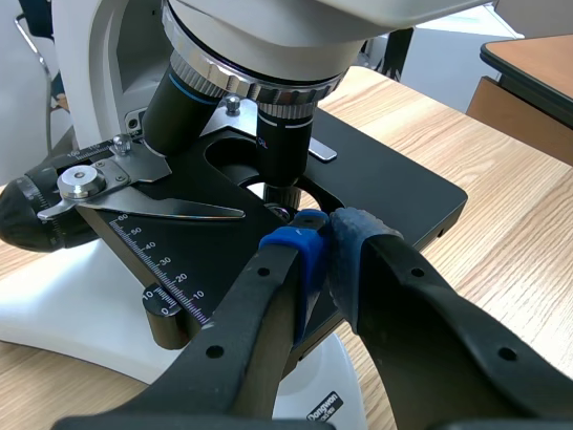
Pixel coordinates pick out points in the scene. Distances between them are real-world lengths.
1. How far is point (338, 21) to point (120, 276)?
My estimate is 24.4 centimetres.
2. Point (464, 391) is less than 2.8 centimetres from camera, true? True or false?
false
3. How far does the camera sit from the stage at (395, 177)?
Approximately 20.0 centimetres.
